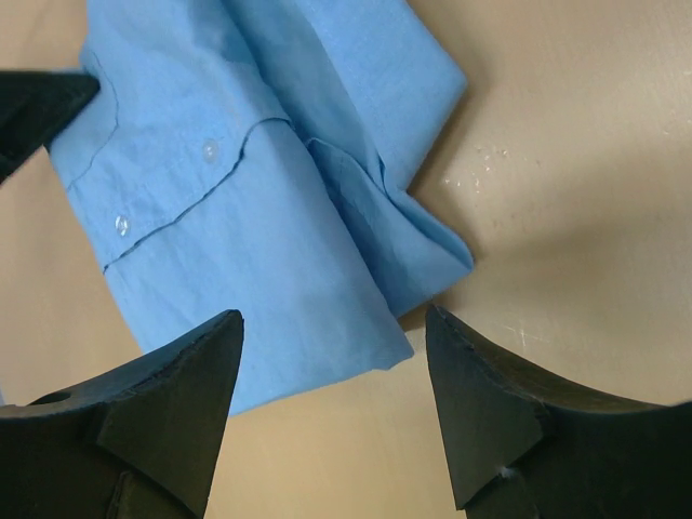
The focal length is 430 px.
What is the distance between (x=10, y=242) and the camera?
0.514 m

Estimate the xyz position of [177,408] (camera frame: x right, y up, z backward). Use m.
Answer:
(-0.037, -0.032, -0.092)

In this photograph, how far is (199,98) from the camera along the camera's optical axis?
0.692 feet

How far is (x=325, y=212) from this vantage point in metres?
0.189

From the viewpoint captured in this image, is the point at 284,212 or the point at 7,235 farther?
the point at 7,235

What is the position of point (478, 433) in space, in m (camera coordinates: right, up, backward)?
(0.027, -0.036, -0.089)

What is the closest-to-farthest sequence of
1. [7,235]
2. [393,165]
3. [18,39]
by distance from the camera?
1. [393,165]
2. [18,39]
3. [7,235]

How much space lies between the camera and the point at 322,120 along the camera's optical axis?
0.680 feet

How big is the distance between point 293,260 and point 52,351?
0.477m

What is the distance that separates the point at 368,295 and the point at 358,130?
0.076 metres

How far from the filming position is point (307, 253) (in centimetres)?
19.0

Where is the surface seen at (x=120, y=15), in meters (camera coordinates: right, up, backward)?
(-0.124, 0.135, -0.231)

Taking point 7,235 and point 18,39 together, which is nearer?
point 18,39

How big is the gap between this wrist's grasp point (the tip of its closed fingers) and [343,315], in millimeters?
37

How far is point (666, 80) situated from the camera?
0.137m

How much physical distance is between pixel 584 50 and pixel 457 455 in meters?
0.141

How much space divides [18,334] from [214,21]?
0.580 metres

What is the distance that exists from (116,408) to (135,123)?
22.5cm

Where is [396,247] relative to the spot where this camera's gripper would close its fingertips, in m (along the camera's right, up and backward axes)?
(0.027, 0.026, -0.042)

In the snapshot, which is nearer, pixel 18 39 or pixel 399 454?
pixel 399 454

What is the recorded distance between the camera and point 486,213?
180mm

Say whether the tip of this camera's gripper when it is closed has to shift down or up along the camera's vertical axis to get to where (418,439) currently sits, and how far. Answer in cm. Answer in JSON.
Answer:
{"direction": "down", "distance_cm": 7.4}

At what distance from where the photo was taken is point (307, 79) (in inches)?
8.22

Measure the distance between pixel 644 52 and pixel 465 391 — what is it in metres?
0.128

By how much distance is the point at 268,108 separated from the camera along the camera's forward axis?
19.2 centimetres

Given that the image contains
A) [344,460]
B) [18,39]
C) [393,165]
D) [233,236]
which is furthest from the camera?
[18,39]

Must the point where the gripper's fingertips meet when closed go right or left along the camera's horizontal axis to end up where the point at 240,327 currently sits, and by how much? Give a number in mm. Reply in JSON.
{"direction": "left", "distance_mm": 31}
